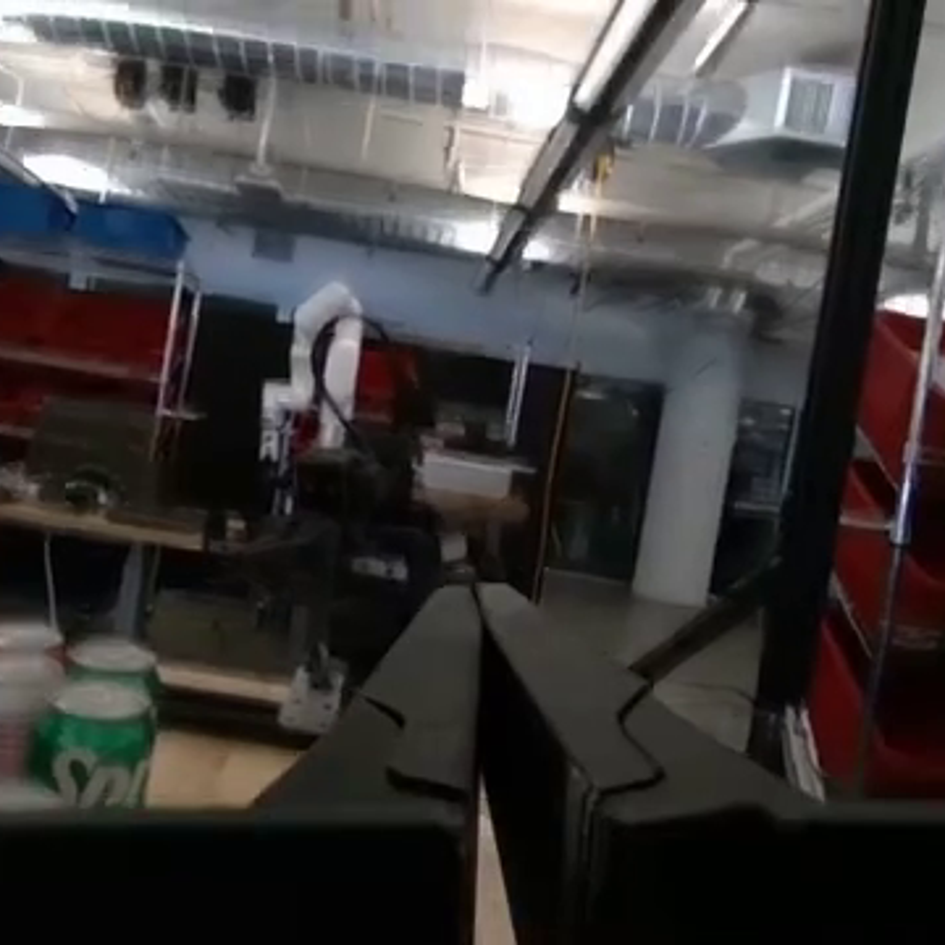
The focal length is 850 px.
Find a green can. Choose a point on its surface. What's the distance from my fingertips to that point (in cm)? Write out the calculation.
Where the fingertips would meet: pixel (465, 628), depth ≈ 11.0 cm
Green can: pixel (93, 744), depth ≈ 43.9 cm
Forward = object depth - fingertip depth = 43.9 - 11.0 = 32.9 cm
Right of the fingertips ≈ -16.2 cm
Down from the fingertips ≈ 11.8 cm
Distance = √(forward² + right² + down²) = √(32.9² + (-16.2)² + 11.8²) = 38.5 cm
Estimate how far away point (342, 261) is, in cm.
413.6
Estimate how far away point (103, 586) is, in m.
2.99
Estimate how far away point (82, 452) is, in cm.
305.4
